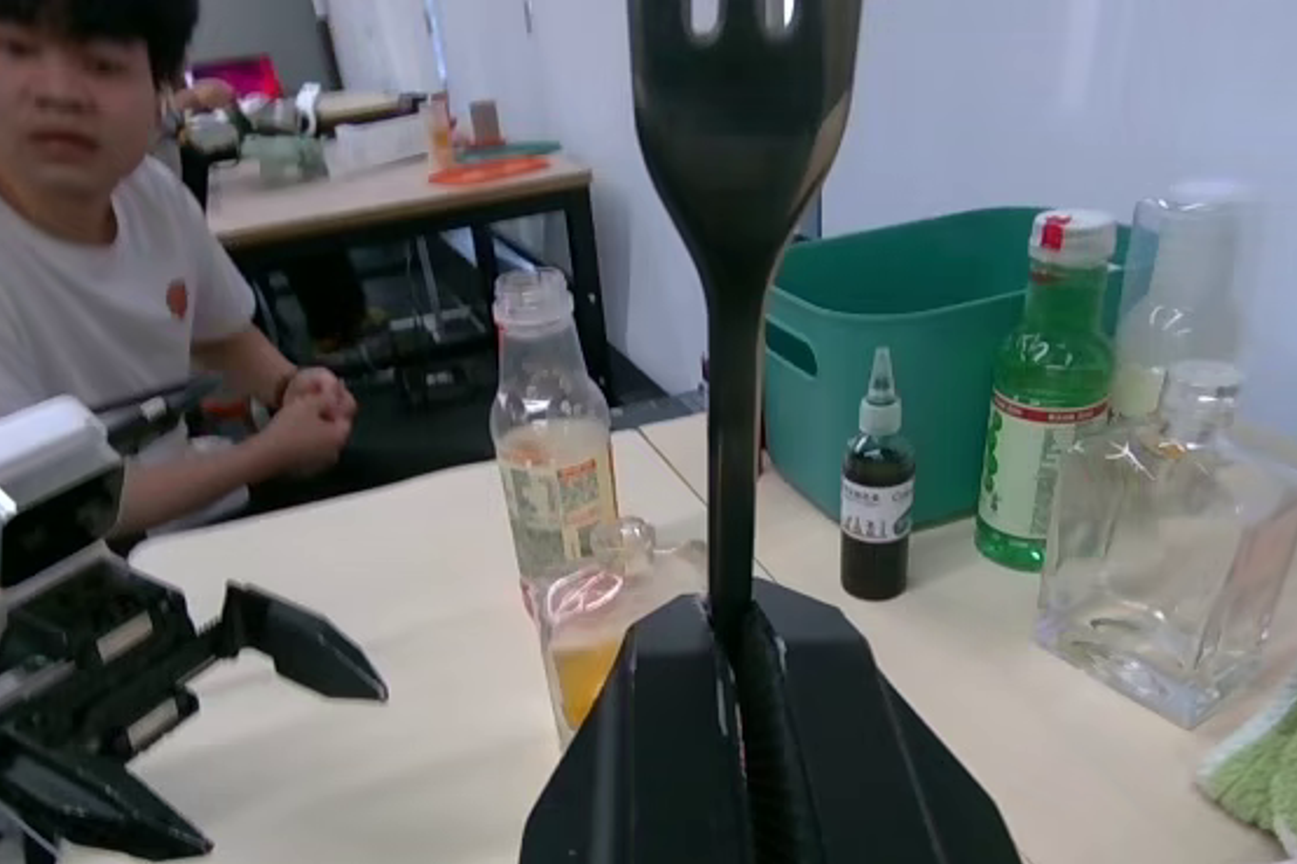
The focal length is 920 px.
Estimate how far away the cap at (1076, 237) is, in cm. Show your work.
Actual size ≈ 3.9 cm
Endpoints: (1033, 237), (1115, 237)
Apparent size = 1115 − 1033 = 82 px
Depth = focal length × actual size ÷ apparent size = 920 × 3.9 ÷ 82 = 43.8 cm
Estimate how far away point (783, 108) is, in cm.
8.8
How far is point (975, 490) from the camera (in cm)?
58.0
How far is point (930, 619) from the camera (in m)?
0.514
